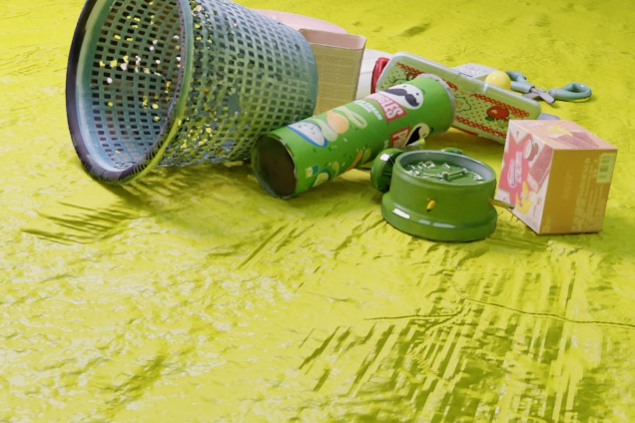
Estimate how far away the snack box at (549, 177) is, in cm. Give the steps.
Edges: (498, 176), (612, 176)
Actual span: about 11.7 cm
Span in the image = 612 - 498 = 114 px
Focal length: about 920 px
Distance from the camera = focal length * actual span / span in the image = 920 * 11.7 / 114 = 94.4 cm
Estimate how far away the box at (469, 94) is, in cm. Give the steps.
Edges: (386, 62), (534, 120)
Actual span: about 20.0 cm
Span in the image = sqrt((534 - 386)^2 + (120 - 62)^2) = 159 px
Distance from the camera = focal length * actual span / span in the image = 920 * 20.0 / 159 = 115.7 cm
